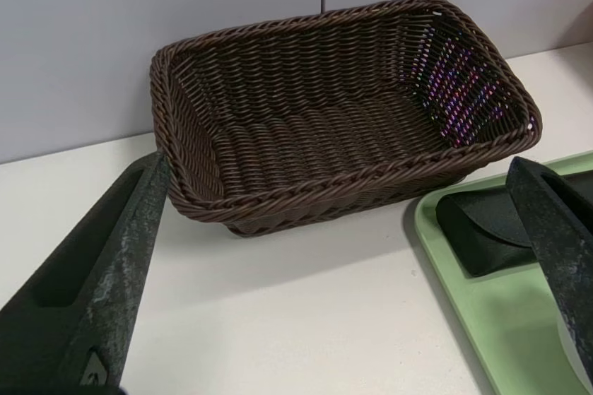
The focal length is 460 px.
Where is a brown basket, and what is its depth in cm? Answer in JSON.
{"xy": [330, 113], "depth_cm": 49.0}
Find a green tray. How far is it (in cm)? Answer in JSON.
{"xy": [503, 302], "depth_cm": 36.7}
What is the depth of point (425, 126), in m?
0.472
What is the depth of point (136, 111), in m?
0.472
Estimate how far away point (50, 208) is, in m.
0.442
